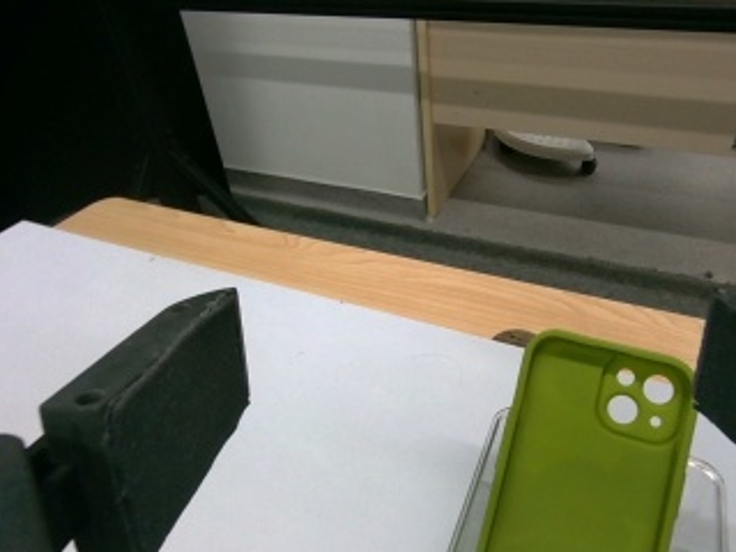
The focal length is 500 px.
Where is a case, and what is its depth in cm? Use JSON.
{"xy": [589, 449], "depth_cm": 22.4}
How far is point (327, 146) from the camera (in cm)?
161.5
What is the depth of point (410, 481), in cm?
29.2
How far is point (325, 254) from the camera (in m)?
0.505
